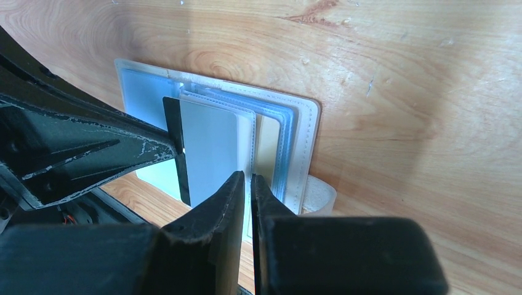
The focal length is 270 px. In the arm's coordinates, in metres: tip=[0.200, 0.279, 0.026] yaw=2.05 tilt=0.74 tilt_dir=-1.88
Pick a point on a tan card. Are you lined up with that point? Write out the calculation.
Tan card: pixel (268, 144)
Spot straight below the gripper: (262, 167)
Offset right in the picture ≈ 0.009 m
Offset up in the picture ≈ 0.020 m
Picture right, in the arm's axes = (cos(yaw), sin(yaw)) = (cos(2.05), sin(2.05)) = (-0.461, 0.887)
Picture up, in the arm's axes = (-sin(yaw), cos(yaw)) = (-0.887, -0.461)
Move = offset right * picture right + offset up * picture up = 0.009 * (-0.461, 0.887) + 0.020 * (-0.887, -0.461) = (-0.022, -0.001) m
Target = tip + move = (0.200, 0.279) + (-0.022, -0.001) = (0.178, 0.278) m
Length of the move = sqrt((-0.022)^2 + (-0.001)^2) = 0.022 m
Lined up (within 0.02 m)? 0.022 >= 0.02, so no
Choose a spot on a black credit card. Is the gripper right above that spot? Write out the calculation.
Black credit card: pixel (200, 143)
Spot straight below the gripper: (262, 167)
Offset right in the picture ≈ -0.040 m
Offset up in the picture ≈ 0.012 m
Picture right, in the arm's axes = (cos(yaw), sin(yaw)) = (cos(2.05), sin(2.05)) = (-0.461, 0.887)
Picture up, in the arm's axes = (-sin(yaw), cos(yaw)) = (-0.887, -0.461)
Move = offset right * picture right + offset up * picture up = -0.040 * (-0.461, 0.887) + 0.012 * (-0.887, -0.461) = (0.008, -0.041) m
Target = tip + move = (0.200, 0.279) + (0.008, -0.041) = (0.208, 0.238) m
Length of the move = sqrt(0.008^2 + (-0.041)^2) = 0.042 m
Lined up (within 0.02 m)? 0.042 >= 0.02, so no
